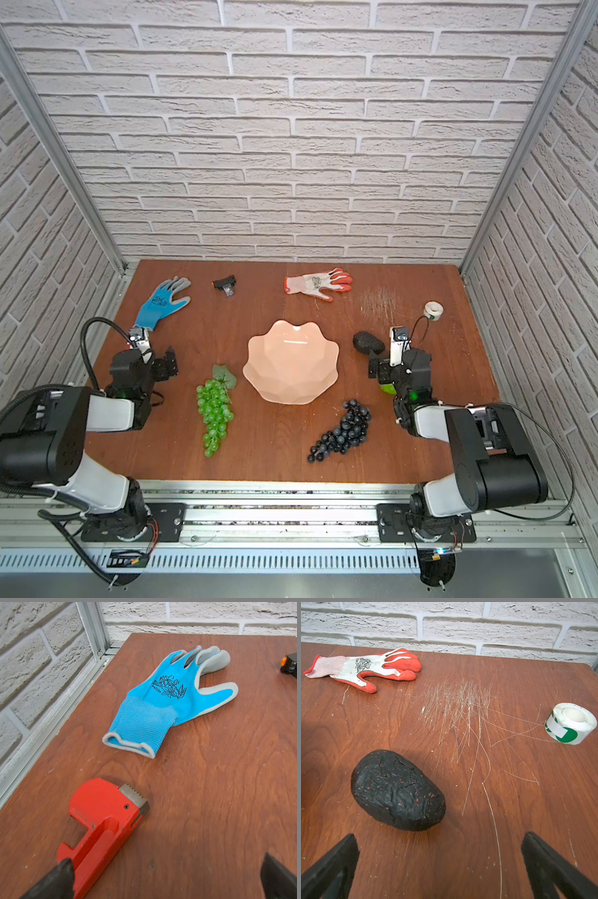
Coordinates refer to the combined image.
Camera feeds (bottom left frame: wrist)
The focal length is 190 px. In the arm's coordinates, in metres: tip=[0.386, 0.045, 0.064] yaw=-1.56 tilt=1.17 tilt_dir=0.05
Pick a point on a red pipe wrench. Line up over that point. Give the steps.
Red pipe wrench: pixel (101, 816)
Spot straight below the gripper: (176, 882)
Error right in the image ≈ -0.057 m
Error up in the image ≈ 0.039 m
Image right, in the arm's axes = (cos(yaw), sin(yaw)) = (cos(-1.56), sin(-1.56)) = (0.011, -1.000)
Image up, in the arm's axes = (-sin(yaw), cos(yaw)) = (1.000, 0.011)
Move = error right × image right + error up × image up = -0.057 × (0.011, -1.000) + 0.039 × (1.000, 0.011) = (0.038, 0.057) m
Target = tip + move = (0.386, 0.045) + (0.038, 0.057) = (0.424, 0.102) m
Length of the move = √(0.038² + 0.057²) = 0.069 m
Lined up before moving (within 0.02 m)? 0.069 ≥ 0.02, so no
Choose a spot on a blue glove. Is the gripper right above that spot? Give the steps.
Blue glove: pixel (166, 704)
Spot straight below the gripper: (176, 882)
Error right in the image ≈ -0.006 m
Error up in the image ≈ 0.179 m
Image right, in the arm's axes = (cos(yaw), sin(yaw)) = (cos(-1.56), sin(-1.56)) = (0.011, -1.000)
Image up, in the arm's axes = (-sin(yaw), cos(yaw)) = (1.000, 0.011)
Move = error right × image right + error up × image up = -0.006 × (0.011, -1.000) + 0.179 × (1.000, 0.011) = (0.179, 0.008) m
Target = tip + move = (0.386, 0.045) + (0.179, 0.008) = (0.565, 0.053) m
Length of the move = √(0.179² + 0.008²) = 0.179 m
Lined up (within 0.02 m)? 0.179 ≥ 0.02, so no
